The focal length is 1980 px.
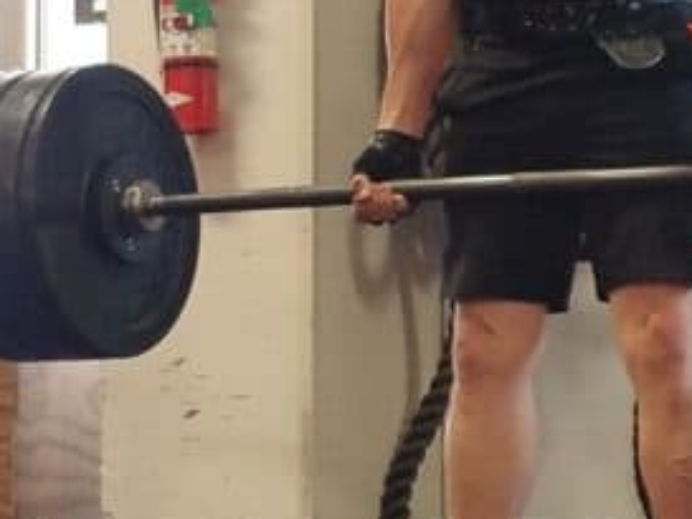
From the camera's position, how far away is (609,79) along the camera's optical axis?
231 cm

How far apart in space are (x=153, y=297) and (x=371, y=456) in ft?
4.35

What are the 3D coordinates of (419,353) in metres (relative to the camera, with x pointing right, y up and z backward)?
(0.14, -0.18, -3.75)

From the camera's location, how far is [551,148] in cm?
233

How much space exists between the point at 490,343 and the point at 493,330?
0.02 metres

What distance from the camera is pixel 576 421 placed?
3681mm

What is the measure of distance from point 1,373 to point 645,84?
174cm

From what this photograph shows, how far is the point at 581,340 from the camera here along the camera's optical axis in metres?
3.68

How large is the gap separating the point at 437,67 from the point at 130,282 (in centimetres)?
47

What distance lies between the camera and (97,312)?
7.53ft

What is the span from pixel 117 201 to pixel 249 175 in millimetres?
1276

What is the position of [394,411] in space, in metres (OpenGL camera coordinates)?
(0.09, -0.28, -3.69)

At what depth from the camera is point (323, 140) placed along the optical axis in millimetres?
3523

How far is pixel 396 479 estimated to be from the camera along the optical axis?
356 centimetres

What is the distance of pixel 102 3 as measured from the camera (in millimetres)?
4238

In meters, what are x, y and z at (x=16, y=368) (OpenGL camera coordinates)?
(-0.59, -0.20, -3.65)

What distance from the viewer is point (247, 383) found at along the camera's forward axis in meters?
3.54

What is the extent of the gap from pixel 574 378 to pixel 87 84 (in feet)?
5.32
